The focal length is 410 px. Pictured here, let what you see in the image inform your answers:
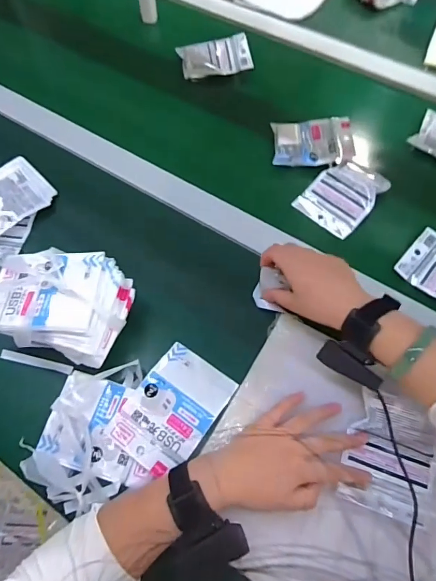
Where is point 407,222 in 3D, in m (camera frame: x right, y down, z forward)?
(0.343, -0.123, 0.742)

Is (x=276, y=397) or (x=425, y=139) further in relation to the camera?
(x=425, y=139)

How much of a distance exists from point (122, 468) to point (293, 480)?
7.45 inches

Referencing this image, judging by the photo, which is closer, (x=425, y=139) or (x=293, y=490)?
(x=293, y=490)

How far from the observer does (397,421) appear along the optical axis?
439 millimetres

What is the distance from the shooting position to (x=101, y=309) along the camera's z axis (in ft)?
1.562

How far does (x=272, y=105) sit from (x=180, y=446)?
25.18 inches

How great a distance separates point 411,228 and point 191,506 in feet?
1.968

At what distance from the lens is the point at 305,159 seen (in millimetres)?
659

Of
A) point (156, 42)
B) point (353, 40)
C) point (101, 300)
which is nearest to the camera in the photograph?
point (101, 300)

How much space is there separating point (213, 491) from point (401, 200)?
0.595 metres

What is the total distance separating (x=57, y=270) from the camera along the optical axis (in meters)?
0.495

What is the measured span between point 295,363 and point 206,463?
16.2 centimetres

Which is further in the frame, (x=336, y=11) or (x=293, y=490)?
(x=336, y=11)

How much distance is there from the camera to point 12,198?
24.54 inches

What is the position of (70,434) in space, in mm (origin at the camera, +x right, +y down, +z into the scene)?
(-170, 166, 473)

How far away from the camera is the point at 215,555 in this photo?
0.396m

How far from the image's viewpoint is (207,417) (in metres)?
0.482

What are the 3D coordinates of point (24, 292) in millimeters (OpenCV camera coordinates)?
(-233, 3, 495)

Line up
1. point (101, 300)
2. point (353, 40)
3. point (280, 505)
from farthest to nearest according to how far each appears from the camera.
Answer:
point (353, 40), point (101, 300), point (280, 505)

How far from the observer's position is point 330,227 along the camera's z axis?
2.008 ft

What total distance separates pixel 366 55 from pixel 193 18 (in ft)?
1.177

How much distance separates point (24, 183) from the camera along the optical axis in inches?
24.97
